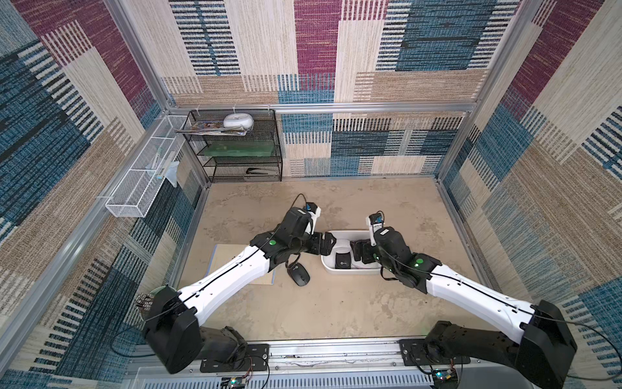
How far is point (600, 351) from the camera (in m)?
0.582
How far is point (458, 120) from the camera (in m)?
1.035
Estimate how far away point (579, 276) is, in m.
0.618
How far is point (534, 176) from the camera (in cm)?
73.7
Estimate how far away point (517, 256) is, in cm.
80.7
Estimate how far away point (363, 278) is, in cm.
90.6
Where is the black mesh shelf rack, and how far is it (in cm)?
(240, 145), 110.0 cm
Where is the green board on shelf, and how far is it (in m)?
(238, 148), 0.986 m
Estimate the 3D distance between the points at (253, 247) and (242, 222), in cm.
53.7
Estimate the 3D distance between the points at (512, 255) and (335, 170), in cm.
77.5
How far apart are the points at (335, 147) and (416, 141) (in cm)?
37.0
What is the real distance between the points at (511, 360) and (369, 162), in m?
0.896
